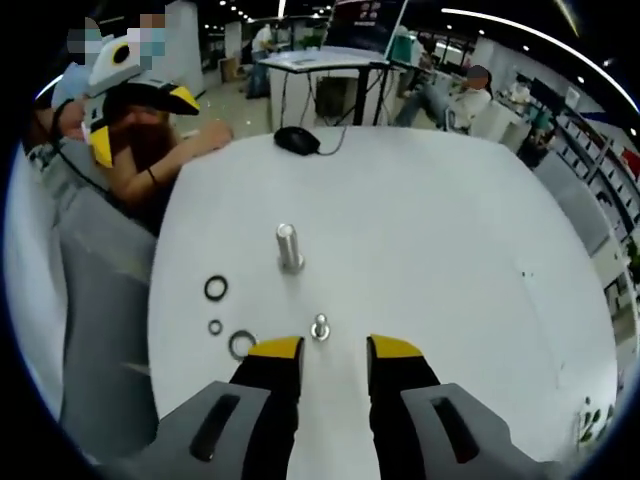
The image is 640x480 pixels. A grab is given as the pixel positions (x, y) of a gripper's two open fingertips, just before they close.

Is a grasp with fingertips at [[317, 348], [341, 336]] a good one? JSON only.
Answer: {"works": false, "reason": "slips"}

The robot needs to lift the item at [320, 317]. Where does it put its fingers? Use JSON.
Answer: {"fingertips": [[307, 335], [336, 321]]}

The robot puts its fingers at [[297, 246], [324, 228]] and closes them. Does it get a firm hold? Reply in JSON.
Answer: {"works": false, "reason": "finger_hits_object"}

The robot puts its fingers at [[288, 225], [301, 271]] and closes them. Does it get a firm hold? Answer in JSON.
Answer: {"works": true}

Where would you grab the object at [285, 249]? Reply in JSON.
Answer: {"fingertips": [[274, 264], [303, 233]]}

